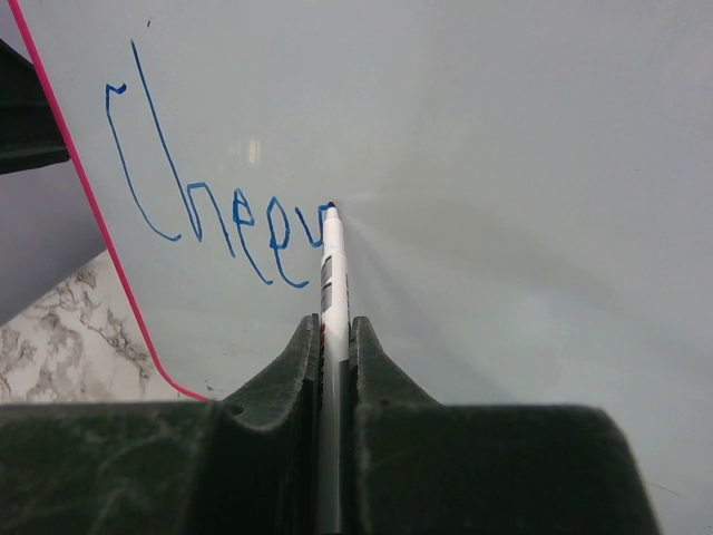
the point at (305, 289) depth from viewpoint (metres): 0.238
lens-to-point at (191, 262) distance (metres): 0.267
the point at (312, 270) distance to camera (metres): 0.229
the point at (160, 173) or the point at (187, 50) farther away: point at (160, 173)
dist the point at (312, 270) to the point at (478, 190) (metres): 0.095
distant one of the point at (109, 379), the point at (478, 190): point at (109, 379)
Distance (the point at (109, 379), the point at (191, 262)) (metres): 0.199
